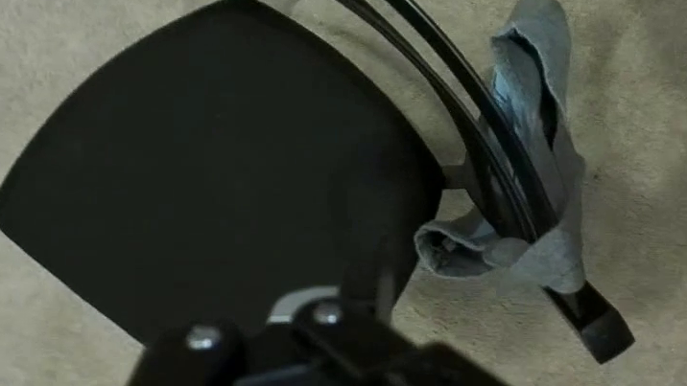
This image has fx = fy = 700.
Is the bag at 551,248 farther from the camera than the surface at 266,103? No
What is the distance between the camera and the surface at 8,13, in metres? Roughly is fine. 1.34 m
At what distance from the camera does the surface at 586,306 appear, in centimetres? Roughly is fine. 39 cm
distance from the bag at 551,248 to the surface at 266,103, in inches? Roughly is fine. 19 in
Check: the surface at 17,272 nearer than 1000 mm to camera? No
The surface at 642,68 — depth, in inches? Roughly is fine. 46 in
